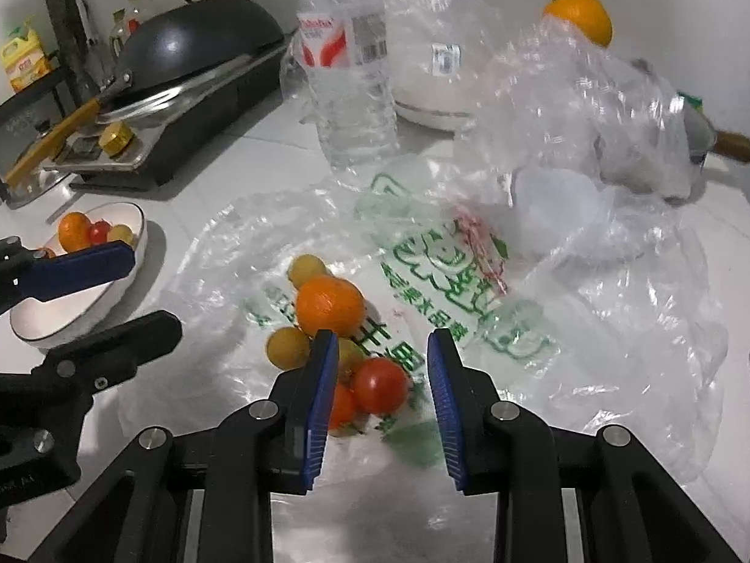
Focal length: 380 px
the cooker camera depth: 44.3 centimetres.
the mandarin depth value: 19.3 centimetres.
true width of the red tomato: 2.8 centimetres.
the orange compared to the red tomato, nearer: The red tomato.
